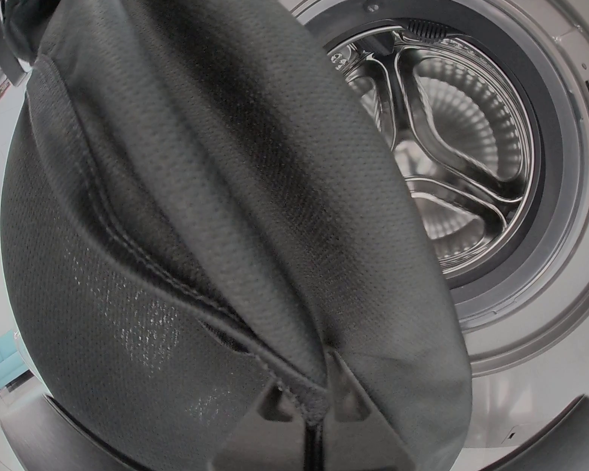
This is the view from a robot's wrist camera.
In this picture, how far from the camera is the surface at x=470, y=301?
About 12.0 centimetres.
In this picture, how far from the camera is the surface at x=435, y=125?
About 29.6 centimetres.
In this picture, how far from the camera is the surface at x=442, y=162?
About 30.5 centimetres.
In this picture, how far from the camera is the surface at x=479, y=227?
About 29.9 centimetres.
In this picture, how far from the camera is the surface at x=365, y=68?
About 34.6 centimetres.
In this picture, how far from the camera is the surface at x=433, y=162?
About 31.4 centimetres.
